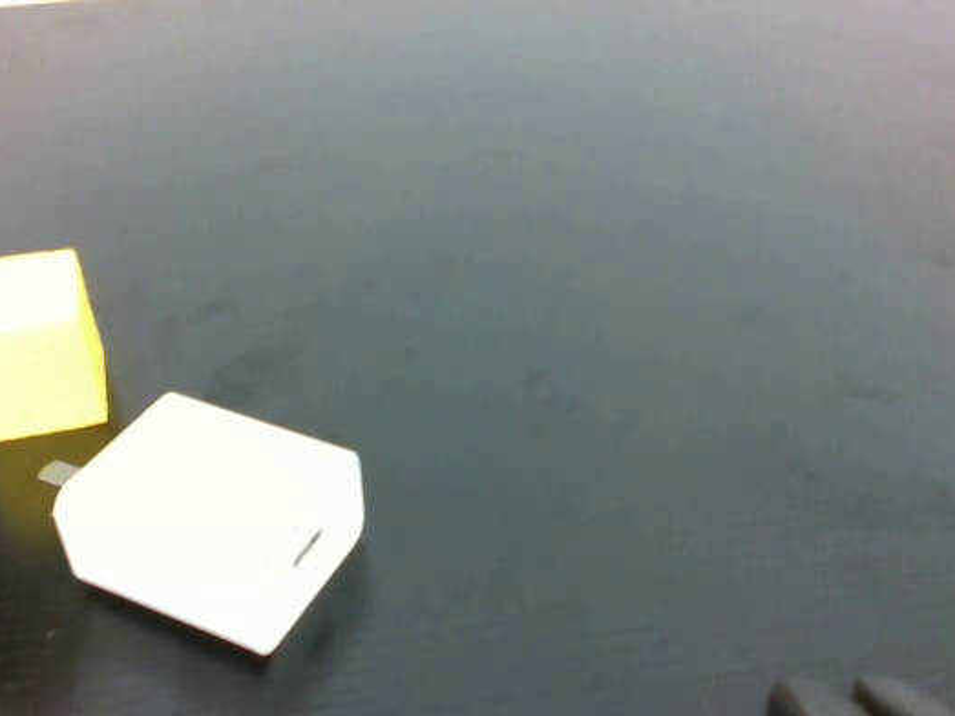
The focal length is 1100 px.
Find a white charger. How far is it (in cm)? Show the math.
Pixel: (214, 521)
Edges: (98, 455), (334, 579)
Size in pixels = √((334 − 98)² + (579 − 455)²) = 267 px
Real size ≈ 5.6 cm
Distance from the camera = focal length × real size / size in pixels = 1100 × 5.6 / 267 = 23.1 cm
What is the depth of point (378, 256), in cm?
33.6
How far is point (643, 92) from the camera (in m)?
0.42
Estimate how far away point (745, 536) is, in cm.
25.1
